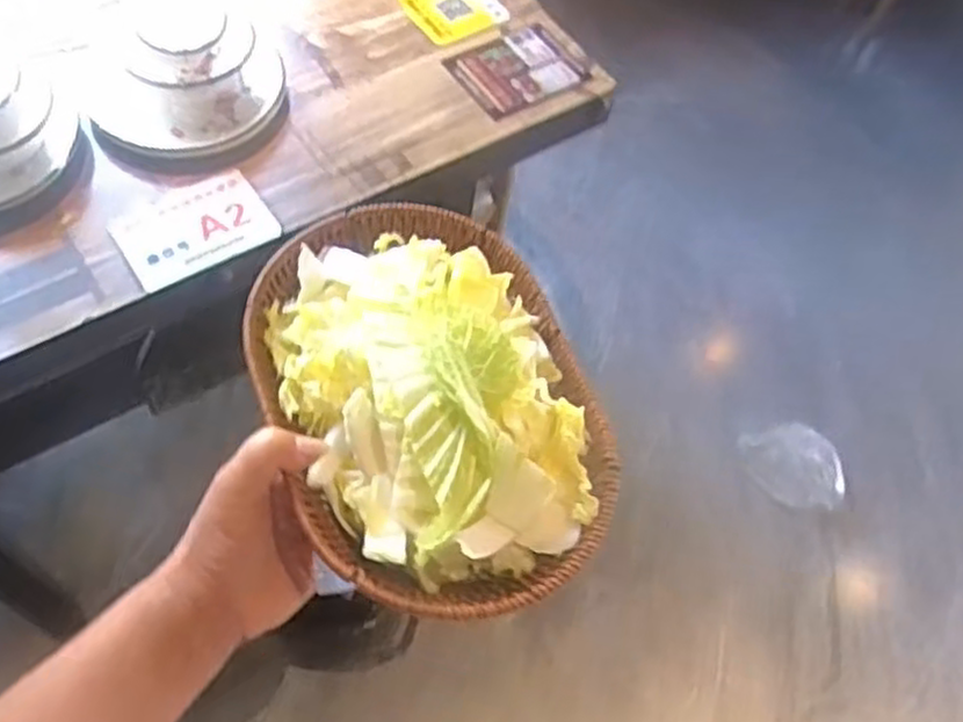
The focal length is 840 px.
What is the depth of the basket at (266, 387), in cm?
43.8
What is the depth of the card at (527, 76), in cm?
79.8
